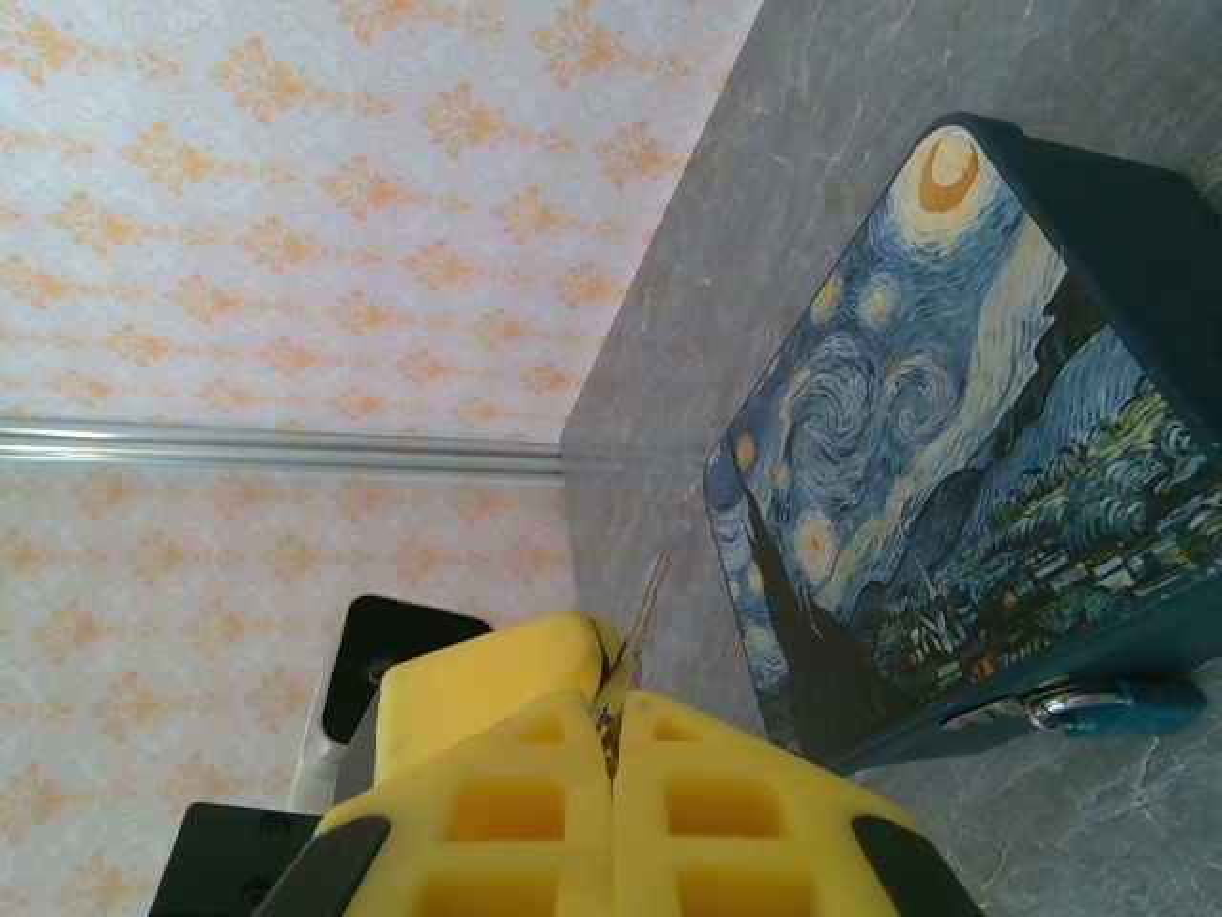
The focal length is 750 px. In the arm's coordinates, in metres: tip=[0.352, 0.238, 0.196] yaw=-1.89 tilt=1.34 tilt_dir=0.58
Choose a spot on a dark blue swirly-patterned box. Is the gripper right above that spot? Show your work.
Dark blue swirly-patterned box: at (917, 440)
Spot straight below the gripper: right of the image
Offset right in the image: about -0.064 m
Offset up in the image: about 0.057 m
Image right, in the arm's axes = (cos(yaw), sin(yaw)) = (cos(-1.89), sin(-1.89)) = (-0.314, -0.949)
Image up, in the arm's axes = (-sin(yaw), cos(yaw)) = (0.949, -0.314)
Move = offset right * image right + offset up * image up = -0.064 * (-0.314, -0.949) + 0.057 * (0.949, -0.314) = (0.074, 0.043) m
Target = tip + move = (0.352, 0.238) + (0.074, 0.043) = (0.426, 0.281) m
Distance to move = sqrt(0.074^2 + 0.043^2) = 0.086 m
Lined up (within 0.02 m)? 0.086 >= 0.02, so no
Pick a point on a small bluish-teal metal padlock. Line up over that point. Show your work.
Small bluish-teal metal padlock: at (1127, 711)
Spot straight below the gripper: right of the image
Offset right in the image: about -0.057 m
Offset up in the image: about -0.013 m
Image right, in the arm's axes = (cos(yaw), sin(yaw)) = (cos(-1.89), sin(-1.89)) = (-0.314, -0.949)
Image up, in the arm's axes = (-sin(yaw), cos(yaw)) = (0.949, -0.314)
Move = offset right * image right + offset up * image up = -0.057 * (-0.314, -0.949) + (-0.013) * (0.949, -0.314) = (0.006, 0.058) m
Target = tip + move = (0.352, 0.238) + (0.006, 0.058) = (0.358, 0.296) m
Distance to move = sqrt(0.006^2 + 0.058^2) = 0.058 m
Already lined up (within 0.02 m)? 0.058 >= 0.02, so no
